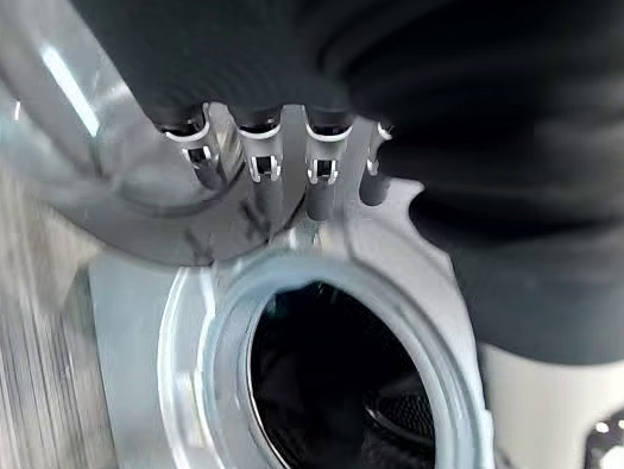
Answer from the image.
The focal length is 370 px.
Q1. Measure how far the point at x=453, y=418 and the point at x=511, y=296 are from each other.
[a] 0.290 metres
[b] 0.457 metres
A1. a

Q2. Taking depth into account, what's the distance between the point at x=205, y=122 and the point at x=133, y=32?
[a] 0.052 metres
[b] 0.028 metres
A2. a

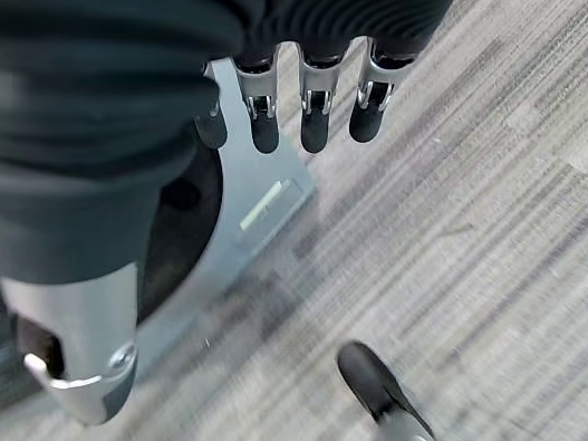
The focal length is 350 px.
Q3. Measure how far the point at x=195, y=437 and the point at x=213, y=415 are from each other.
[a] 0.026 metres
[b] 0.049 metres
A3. b

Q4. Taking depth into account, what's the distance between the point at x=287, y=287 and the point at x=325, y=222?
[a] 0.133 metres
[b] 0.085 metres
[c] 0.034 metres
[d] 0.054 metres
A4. a

